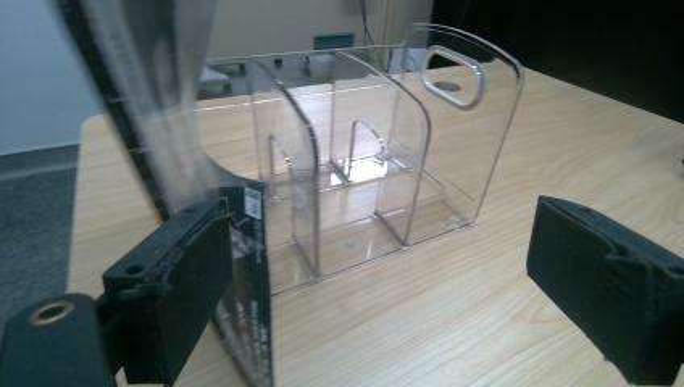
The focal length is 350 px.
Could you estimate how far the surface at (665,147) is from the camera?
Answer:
47.5 centimetres
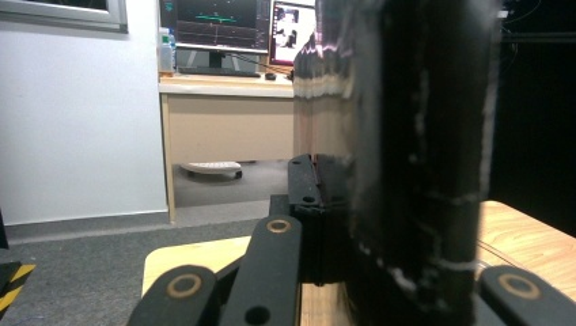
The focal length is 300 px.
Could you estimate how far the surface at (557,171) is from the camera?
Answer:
119.2 centimetres
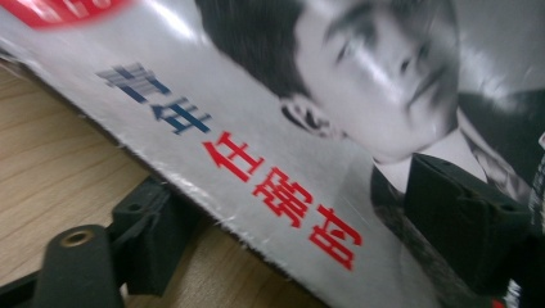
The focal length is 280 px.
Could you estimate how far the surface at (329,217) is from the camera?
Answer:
9.5 centimetres
